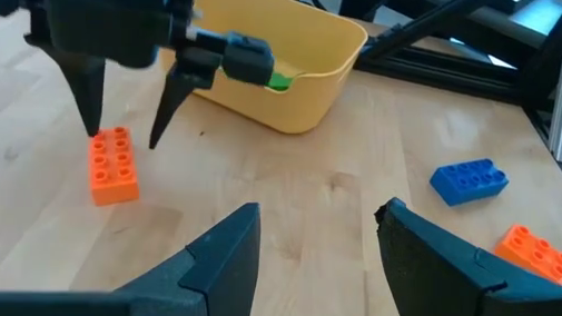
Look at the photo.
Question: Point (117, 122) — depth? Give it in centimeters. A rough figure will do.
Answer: About 34 cm

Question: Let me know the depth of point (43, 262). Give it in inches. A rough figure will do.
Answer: About 9 in

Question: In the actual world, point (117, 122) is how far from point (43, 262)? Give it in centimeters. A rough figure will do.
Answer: About 14 cm

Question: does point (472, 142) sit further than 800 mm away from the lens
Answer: Nope

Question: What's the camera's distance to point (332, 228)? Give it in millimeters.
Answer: About 287 mm

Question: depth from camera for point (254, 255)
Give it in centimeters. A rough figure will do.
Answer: About 9 cm

